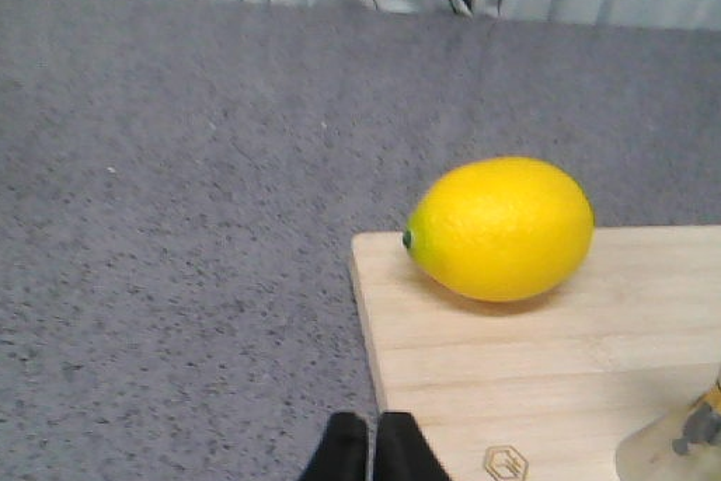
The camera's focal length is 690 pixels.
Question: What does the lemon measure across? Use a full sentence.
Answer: The estimated width of the lemon is 7.2 cm.

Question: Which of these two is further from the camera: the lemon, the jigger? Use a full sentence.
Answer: Of the lemon and the jigger, the more remote from the camera is the lemon.

